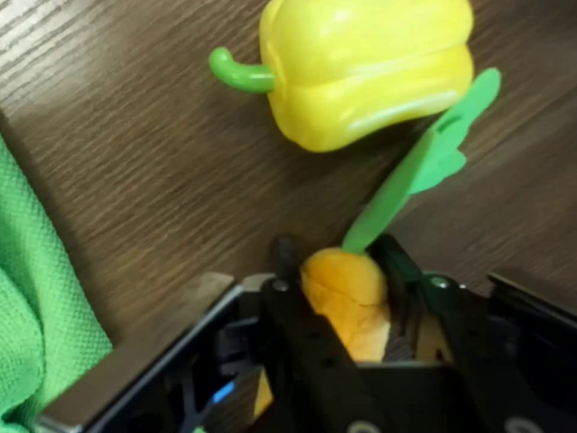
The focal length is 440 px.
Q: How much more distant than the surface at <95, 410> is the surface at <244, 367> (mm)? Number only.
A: 44
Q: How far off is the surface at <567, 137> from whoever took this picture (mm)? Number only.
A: 183
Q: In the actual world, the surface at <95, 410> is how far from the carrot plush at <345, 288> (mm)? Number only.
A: 82
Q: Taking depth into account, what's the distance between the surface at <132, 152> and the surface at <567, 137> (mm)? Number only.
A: 171
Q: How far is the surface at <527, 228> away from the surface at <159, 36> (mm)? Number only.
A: 166
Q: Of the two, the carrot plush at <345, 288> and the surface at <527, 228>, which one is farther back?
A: surface at <527, 228>
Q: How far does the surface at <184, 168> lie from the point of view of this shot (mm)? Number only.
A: 167
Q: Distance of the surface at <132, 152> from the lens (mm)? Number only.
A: 163
